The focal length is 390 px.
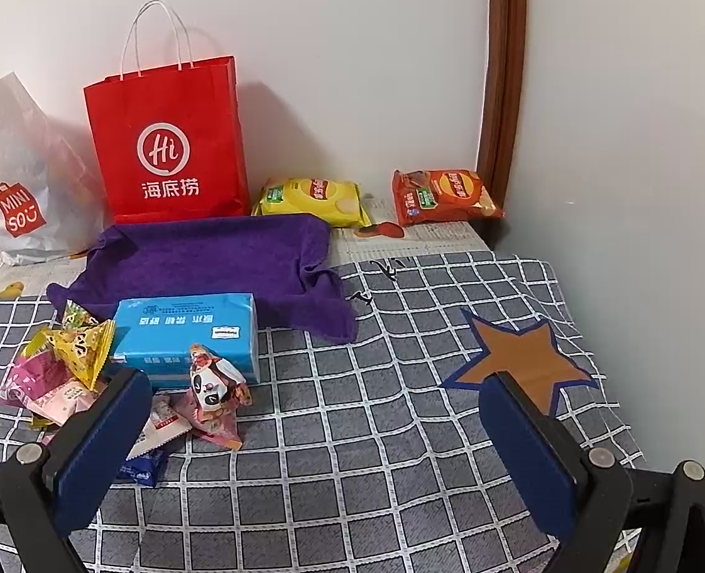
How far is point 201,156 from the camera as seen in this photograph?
1.676 feet

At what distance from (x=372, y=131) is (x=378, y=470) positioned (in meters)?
0.569

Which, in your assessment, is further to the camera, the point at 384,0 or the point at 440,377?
the point at 384,0

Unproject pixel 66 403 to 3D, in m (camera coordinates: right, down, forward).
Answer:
(-0.249, 0.110, 0.262)

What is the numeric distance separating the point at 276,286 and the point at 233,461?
24.5cm

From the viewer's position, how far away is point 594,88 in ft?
1.391

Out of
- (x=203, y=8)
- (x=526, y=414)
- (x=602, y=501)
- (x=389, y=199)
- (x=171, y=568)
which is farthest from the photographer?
(x=389, y=199)

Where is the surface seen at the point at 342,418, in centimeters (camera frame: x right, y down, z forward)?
(-0.8, 12.4, 35.0)

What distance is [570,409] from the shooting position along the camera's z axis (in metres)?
0.347

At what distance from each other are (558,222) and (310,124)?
0.459 meters

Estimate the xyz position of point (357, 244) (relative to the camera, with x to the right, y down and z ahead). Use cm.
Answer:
(0.8, -6.4, 59.0)

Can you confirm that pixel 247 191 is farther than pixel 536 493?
Yes

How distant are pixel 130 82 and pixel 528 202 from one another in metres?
0.688

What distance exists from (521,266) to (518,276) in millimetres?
27

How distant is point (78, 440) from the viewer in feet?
0.218

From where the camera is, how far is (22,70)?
42.7 centimetres

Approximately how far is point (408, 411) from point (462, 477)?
0.086 metres

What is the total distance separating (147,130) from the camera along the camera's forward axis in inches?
18.54

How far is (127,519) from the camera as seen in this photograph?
23.9cm

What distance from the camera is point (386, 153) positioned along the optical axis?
2.282ft

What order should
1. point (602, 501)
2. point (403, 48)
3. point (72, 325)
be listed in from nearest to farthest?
point (602, 501) → point (72, 325) → point (403, 48)

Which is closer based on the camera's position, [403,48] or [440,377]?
[440,377]

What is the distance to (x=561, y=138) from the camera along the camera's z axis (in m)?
0.527
